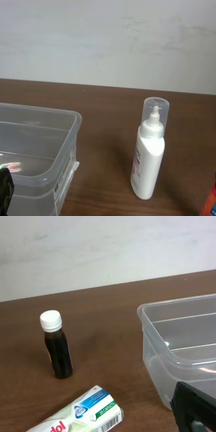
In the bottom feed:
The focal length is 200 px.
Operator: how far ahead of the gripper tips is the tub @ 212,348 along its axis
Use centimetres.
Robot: 21.6
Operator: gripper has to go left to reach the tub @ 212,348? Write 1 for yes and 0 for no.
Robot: 0
